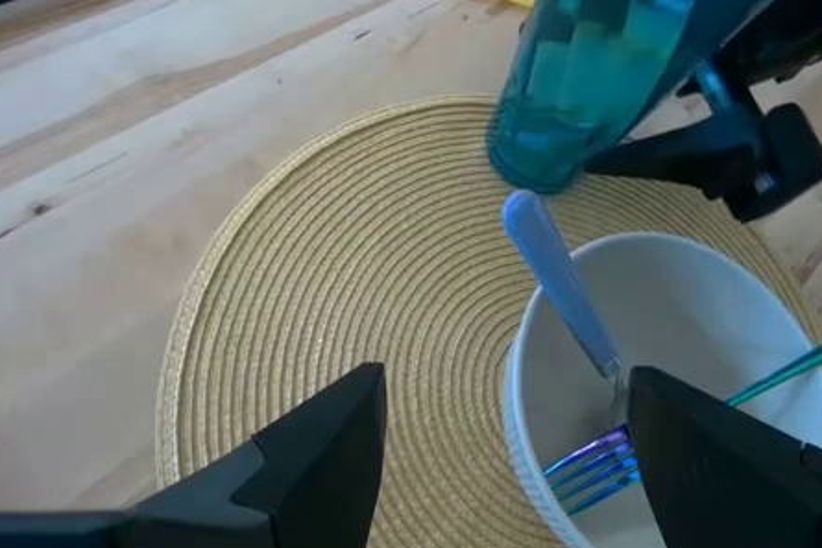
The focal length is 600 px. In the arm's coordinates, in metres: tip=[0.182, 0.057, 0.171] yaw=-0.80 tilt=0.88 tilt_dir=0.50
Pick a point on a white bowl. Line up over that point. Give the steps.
White bowl: at (695, 321)
Spot straight below the gripper: (353, 525)
Gap right in the image ≈ 0.168 m
Gap up in the image ≈ 0.104 m
Image right, in the arm's axes = (cos(yaw), sin(yaw)) = (cos(-0.80), sin(-0.80)) = (0.697, -0.717)
Image up, in the arm's axes = (-sin(yaw), cos(yaw)) = (0.717, 0.697)
Move = gap right × image right + gap up × image up = 0.168 × (0.697, -0.717) + 0.104 × (0.717, 0.697) = (0.192, -0.048) m
Target = tip + move = (0.182, 0.057) + (0.192, -0.048) = (0.374, 0.009) m
Distance to move = √(0.192² + (-0.048)²) = 0.198 m
Lined up to begin with (within 0.02 m)? 0.198 ≥ 0.02, so no
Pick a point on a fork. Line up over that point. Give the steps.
Fork: at (593, 473)
Spot straight below the gripper: (353, 525)
Gap right in the image ≈ 0.117 m
Gap up in the image ≈ 0.027 m
Image right, in the arm's axes = (cos(yaw), sin(yaw)) = (cos(-0.80), sin(-0.80)) = (0.697, -0.717)
Image up, in the arm's axes = (-sin(yaw), cos(yaw)) = (0.717, 0.697)
Move = gap right × image right + gap up × image up = 0.117 × (0.697, -0.717) + 0.027 × (0.717, 0.697) = (0.101, -0.065) m
Target = tip + move = (0.182, 0.057) + (0.101, -0.065) = (0.283, -0.008) m
Distance to move = √(0.101² + (-0.065)²) = 0.120 m
Lined up to begin with (within 0.02 m)? 0.120 ≥ 0.02, so no
